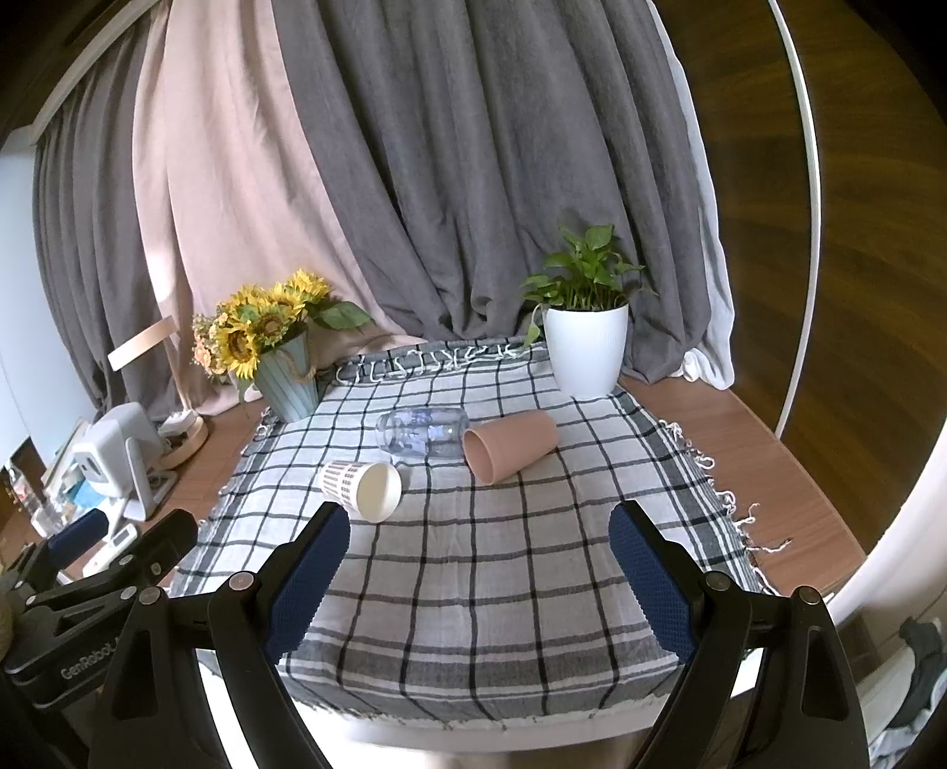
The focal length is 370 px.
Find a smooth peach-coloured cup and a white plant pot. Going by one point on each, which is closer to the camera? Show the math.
Smooth peach-coloured cup: pixel (501, 447), depth ≈ 41.9 cm
White plant pot: pixel (586, 343), depth ≈ 52.3 cm
Compare the depths: 41.9 < 52.3
Closer to the camera: smooth peach-coloured cup
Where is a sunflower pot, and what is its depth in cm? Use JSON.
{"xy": [284, 377], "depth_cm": 60.1}
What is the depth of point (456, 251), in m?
0.645
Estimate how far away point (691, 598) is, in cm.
6.3
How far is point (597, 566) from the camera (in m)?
0.322
